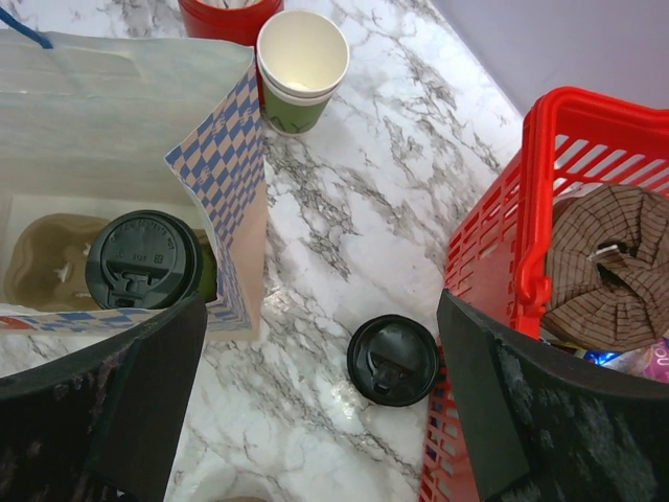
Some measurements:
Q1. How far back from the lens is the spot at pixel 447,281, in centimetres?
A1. About 46.6 centimetres.

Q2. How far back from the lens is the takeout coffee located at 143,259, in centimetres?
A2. About 31.5 centimetres.

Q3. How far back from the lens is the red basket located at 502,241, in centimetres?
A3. About 32.2 centimetres.

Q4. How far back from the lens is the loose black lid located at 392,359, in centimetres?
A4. About 42.9 centimetres.

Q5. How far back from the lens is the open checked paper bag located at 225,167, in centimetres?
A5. About 26.6 centimetres.

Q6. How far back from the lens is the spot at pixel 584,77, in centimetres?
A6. About 46.7 centimetres.

